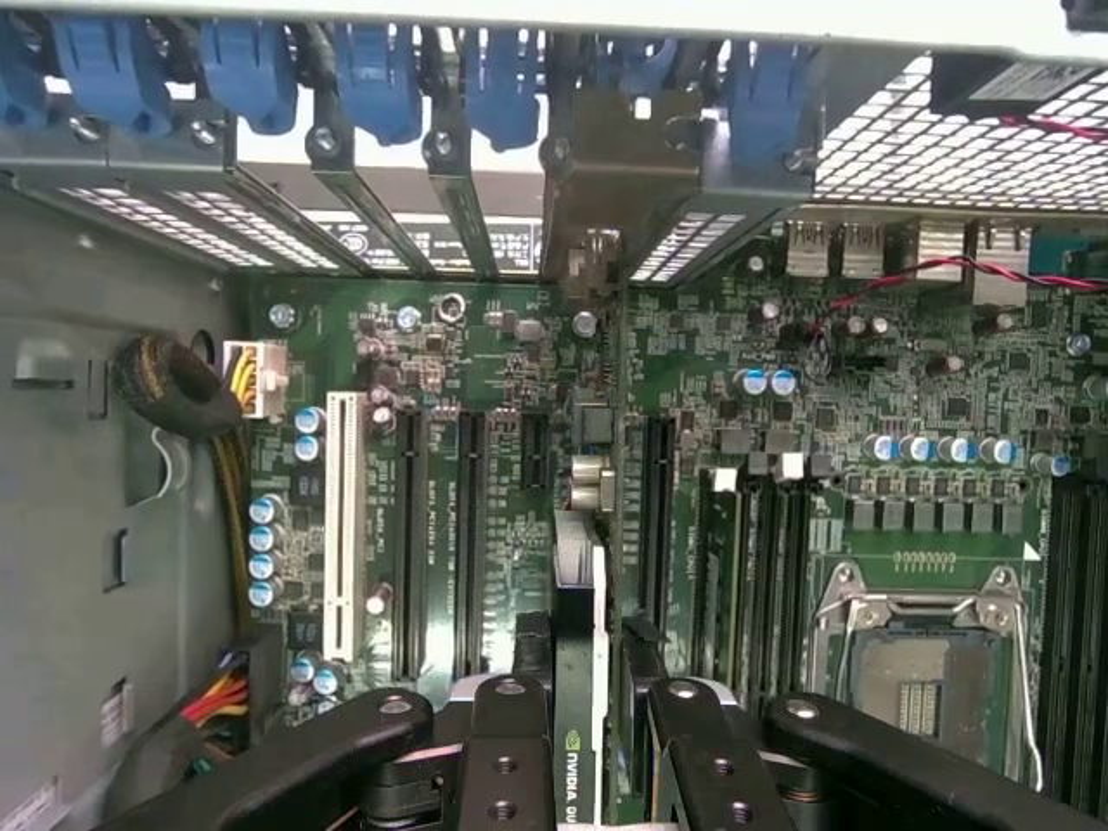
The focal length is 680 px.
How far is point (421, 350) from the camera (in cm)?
22.7
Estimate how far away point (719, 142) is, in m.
0.117
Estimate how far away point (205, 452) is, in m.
0.212
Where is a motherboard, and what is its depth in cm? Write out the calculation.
Position in the image: (814, 466)
Endpoints: (252, 542), (1052, 499)
Size in pixels = sqrt((1052 - 252)**2 + (542 - 499)**2) = 801 px
Real size ~ 27.1 cm
Depth = focal length * real size / size in pixels = 680 * 27.1 / 801 = 23.0 cm
